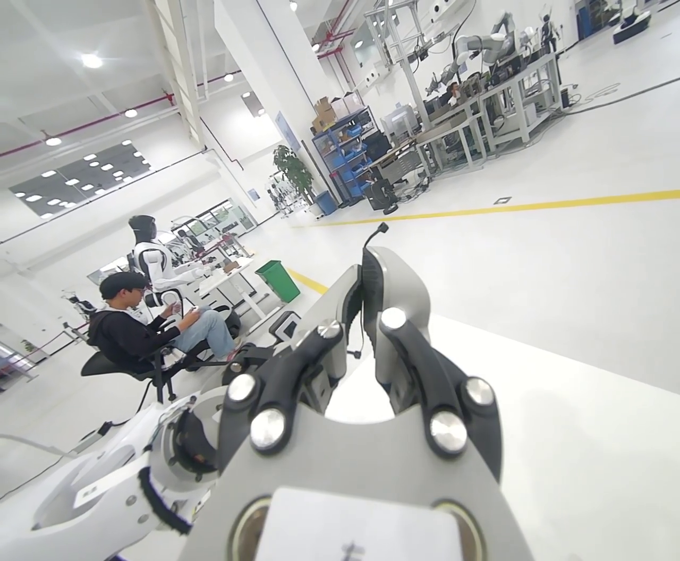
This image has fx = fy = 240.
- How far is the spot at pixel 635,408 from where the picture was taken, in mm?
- About 263 mm from the camera.
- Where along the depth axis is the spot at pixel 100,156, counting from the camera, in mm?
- The camera is 5518 mm from the spot at pixel 100,156.
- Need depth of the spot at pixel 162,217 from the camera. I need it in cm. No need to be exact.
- The camera is 596 cm from the spot at pixel 162,217.
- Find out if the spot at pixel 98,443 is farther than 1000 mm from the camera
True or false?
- true
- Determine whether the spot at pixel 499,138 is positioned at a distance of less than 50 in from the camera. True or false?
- false
